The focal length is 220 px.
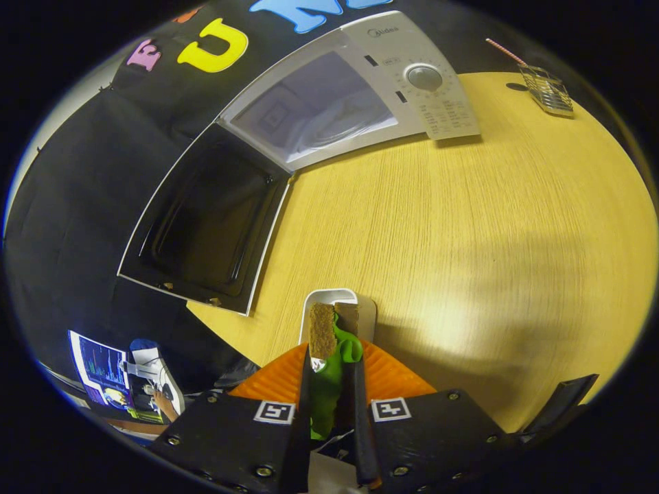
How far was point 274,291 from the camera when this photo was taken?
14.34 inches

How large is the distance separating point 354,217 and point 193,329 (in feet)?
3.745

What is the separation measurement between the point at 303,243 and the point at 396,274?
0.587 ft

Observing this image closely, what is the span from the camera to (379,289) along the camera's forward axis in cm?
24.2

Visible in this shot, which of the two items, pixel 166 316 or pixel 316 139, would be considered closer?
pixel 316 139

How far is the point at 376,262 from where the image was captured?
26.1cm

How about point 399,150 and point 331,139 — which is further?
point 331,139

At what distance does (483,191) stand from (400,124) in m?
0.171

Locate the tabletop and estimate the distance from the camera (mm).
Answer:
(470, 226), 205 mm

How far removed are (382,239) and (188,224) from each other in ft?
0.921

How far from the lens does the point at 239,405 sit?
0.058m

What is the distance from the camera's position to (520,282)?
0.148 m

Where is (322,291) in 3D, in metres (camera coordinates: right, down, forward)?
(-0.007, 0.053, 0.226)

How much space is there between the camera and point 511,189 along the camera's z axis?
0.186m

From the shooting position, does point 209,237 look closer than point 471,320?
No

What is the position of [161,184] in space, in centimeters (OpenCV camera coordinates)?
(-25.0, -11.1, 25.5)

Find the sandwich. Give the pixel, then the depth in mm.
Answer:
[333, 337], 116 mm

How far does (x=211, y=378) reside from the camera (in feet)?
3.225

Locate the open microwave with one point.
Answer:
[313,110]

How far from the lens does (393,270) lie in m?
0.242
